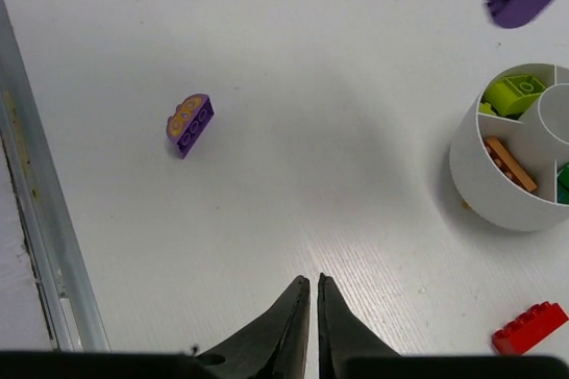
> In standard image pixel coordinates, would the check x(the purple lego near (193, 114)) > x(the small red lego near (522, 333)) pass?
No
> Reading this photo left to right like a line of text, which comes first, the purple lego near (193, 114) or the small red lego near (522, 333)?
The purple lego
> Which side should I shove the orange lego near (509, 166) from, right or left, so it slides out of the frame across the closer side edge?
Left
